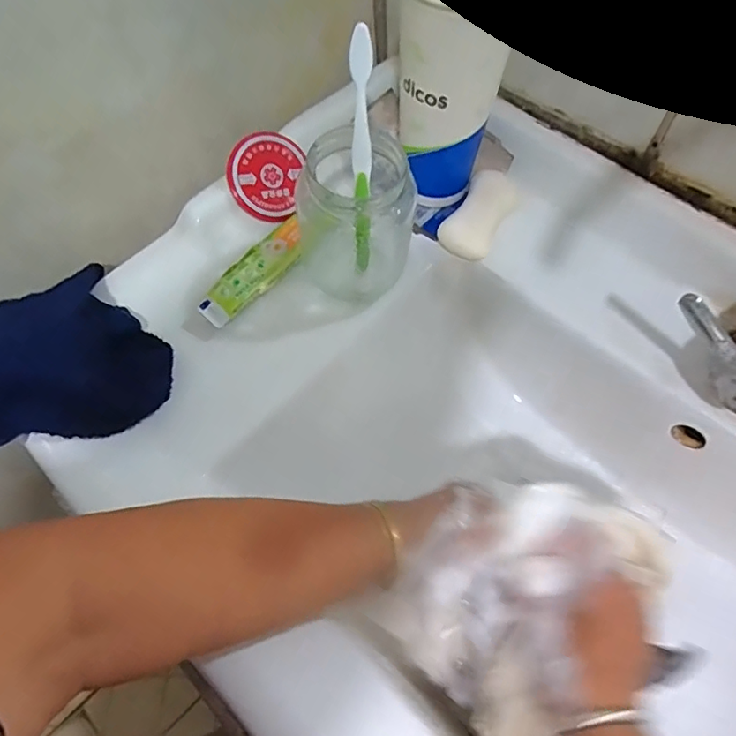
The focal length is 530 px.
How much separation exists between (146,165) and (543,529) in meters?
0.404

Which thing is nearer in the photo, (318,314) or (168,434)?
(168,434)

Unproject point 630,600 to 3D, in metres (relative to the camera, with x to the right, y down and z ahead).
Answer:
(0.146, 0.130, 0.294)

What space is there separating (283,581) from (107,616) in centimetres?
8.1

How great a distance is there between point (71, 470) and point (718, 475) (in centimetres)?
48.3

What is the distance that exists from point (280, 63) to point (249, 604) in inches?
17.07

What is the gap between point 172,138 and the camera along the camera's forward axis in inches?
16.93

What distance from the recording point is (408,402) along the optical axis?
1.469 ft

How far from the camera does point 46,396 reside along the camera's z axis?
346 millimetres

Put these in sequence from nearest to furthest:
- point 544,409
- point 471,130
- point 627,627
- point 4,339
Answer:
1. point 627,627
2. point 4,339
3. point 471,130
4. point 544,409

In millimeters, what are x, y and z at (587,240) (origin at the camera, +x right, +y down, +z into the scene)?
(179, -104, 431)

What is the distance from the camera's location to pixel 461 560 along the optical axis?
0.327 metres

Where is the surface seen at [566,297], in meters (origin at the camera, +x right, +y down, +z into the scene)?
(0.161, -0.057, 0.430)

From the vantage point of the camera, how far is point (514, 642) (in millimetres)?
311

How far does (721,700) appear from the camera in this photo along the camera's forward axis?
0.406m

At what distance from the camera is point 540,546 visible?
321mm

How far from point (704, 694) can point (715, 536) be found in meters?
0.122

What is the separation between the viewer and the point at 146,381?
37.7cm

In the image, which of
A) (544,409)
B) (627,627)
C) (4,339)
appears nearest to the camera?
(627,627)

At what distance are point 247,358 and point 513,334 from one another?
225 mm

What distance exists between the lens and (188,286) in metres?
0.420

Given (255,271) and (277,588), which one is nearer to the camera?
(277,588)
